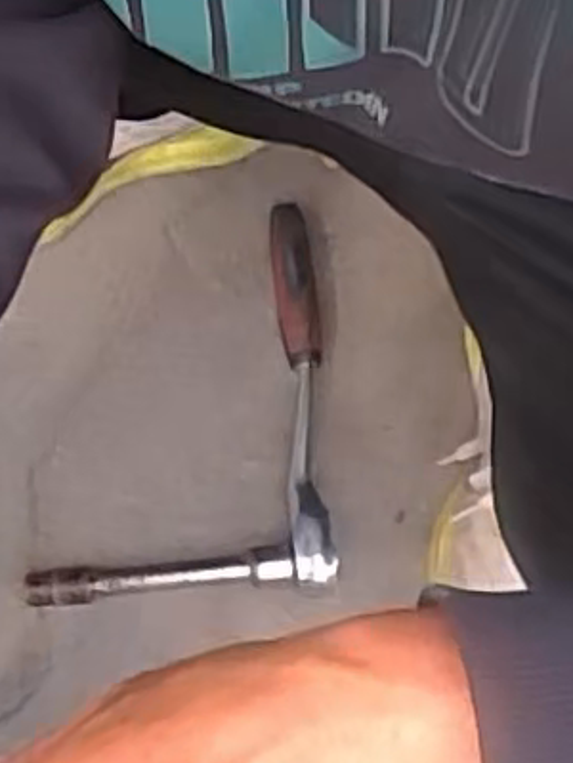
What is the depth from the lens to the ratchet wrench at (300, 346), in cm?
69.4
